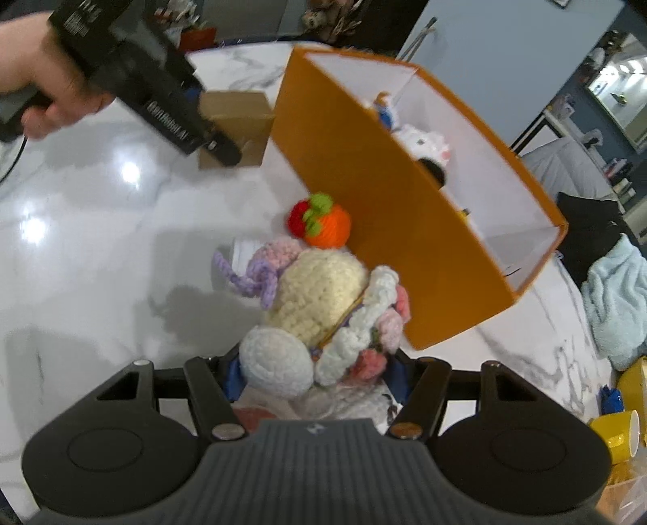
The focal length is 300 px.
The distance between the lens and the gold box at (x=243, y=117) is 184 mm.
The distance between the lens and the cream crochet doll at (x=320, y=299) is 117 mm.
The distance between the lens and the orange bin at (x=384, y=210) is 229 mm.
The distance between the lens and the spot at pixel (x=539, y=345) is 304 mm.
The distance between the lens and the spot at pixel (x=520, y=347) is 293 mm.
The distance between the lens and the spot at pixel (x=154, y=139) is 300 mm.
